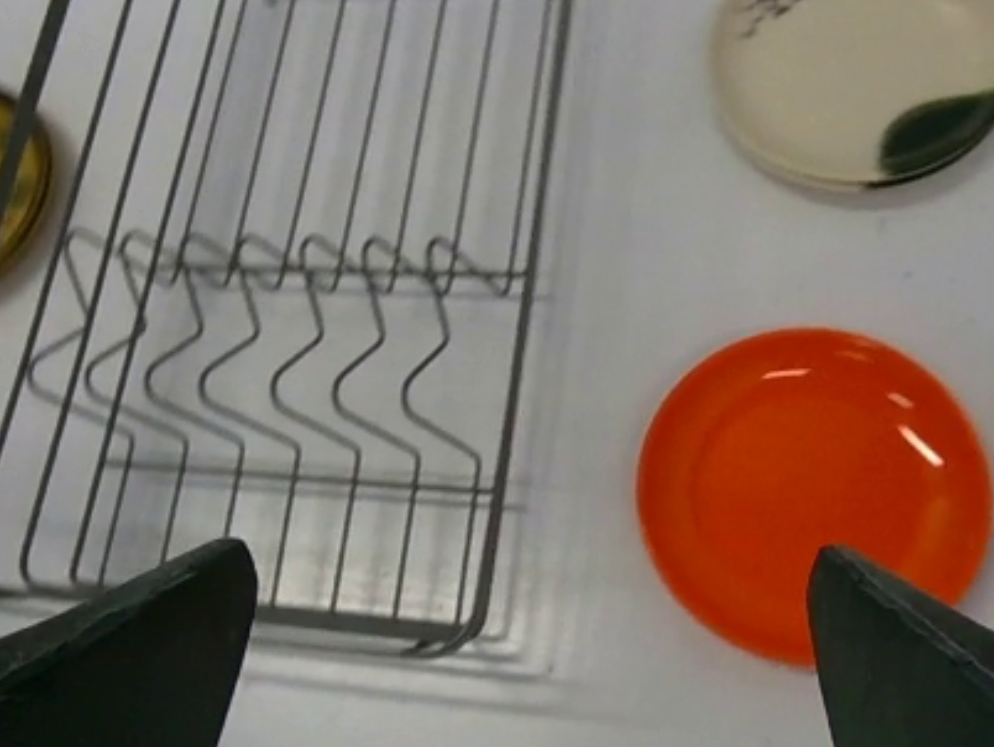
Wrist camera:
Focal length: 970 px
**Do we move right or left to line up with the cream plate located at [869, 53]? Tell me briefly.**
Right, judging by the image.

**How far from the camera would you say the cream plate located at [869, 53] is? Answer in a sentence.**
It's 0.493 m away.

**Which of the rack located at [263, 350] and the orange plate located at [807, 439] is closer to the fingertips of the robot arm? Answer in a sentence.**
The answer is the orange plate.

